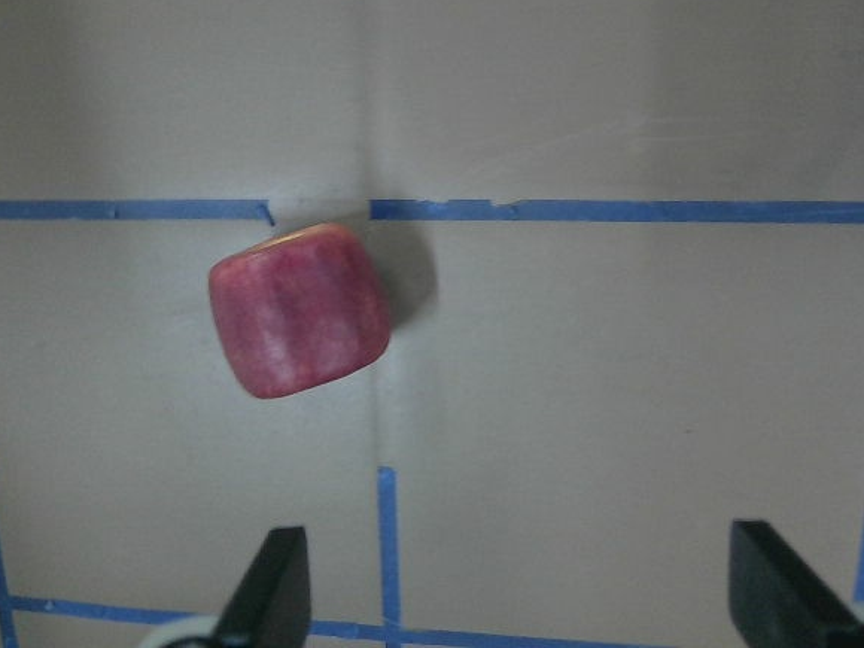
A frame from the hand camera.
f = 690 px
To line the hand up with the maroon apple at x=300, y=306, how far left or right, and how far up or down? Round it.
Left 8 cm and up 4 cm.
Question for the scene: gripper goes 7 cm ahead in its facing direction — is the maroon apple at x=300, y=306 still beyond it? Write 1 for yes and 0 for no.
1
